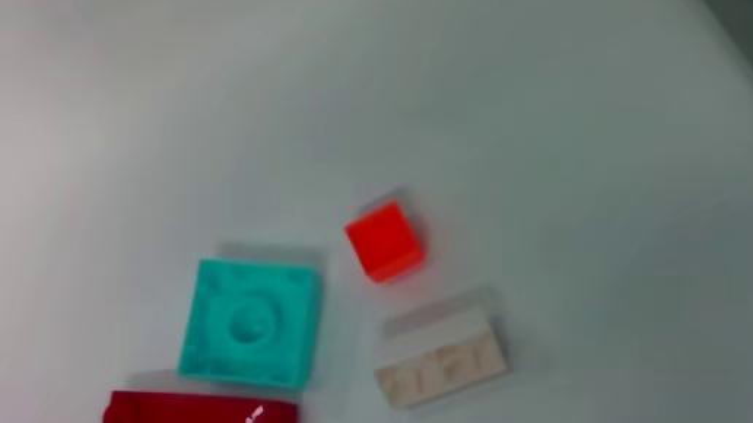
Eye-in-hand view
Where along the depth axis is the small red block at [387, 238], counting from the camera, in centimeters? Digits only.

22.9

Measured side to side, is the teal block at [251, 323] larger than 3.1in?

No

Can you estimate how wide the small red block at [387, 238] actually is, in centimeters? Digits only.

1.6

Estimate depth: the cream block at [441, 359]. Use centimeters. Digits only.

22.7

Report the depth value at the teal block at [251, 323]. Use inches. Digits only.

9.0

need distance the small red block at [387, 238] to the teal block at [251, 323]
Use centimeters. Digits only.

4.1

